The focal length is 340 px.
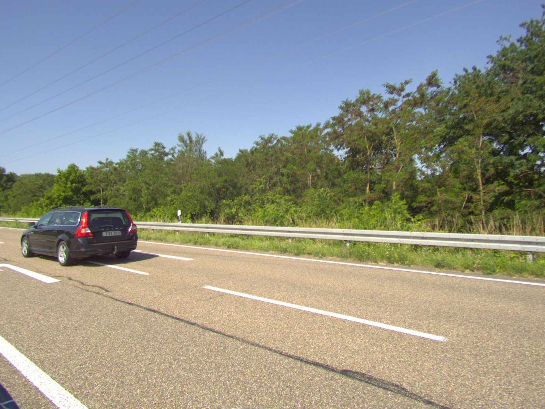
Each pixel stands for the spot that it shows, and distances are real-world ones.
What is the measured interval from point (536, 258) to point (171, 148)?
31.0 m

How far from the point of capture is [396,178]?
17675 millimetres

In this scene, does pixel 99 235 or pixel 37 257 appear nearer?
pixel 99 235

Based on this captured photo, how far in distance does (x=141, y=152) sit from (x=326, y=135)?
21880mm

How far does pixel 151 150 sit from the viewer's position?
3211cm

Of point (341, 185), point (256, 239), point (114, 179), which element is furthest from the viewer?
point (114, 179)

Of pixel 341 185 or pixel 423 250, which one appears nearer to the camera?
pixel 423 250

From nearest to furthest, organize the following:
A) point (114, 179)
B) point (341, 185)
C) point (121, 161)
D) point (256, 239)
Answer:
1. point (256, 239)
2. point (341, 185)
3. point (121, 161)
4. point (114, 179)

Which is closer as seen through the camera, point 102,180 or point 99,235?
point 99,235

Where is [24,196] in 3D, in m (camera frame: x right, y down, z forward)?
(-37.70, -1.12, 49.22)

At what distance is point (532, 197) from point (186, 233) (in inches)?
670

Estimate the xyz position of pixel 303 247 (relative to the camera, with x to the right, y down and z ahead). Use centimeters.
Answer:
(90, 125, 1010)

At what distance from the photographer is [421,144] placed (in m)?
16.7

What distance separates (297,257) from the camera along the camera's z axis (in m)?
9.57

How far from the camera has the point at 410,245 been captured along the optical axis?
348 inches

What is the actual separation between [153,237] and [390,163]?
61.2 ft

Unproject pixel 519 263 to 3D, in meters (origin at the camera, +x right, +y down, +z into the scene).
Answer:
(4.94, 1.15, 7.17)

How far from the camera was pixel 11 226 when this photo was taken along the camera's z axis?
27.9 meters

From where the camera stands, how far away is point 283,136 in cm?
2592

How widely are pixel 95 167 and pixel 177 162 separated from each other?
47.0 feet

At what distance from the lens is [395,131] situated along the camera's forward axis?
23.2 meters

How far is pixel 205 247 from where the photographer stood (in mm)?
12426

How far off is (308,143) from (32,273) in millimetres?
16732
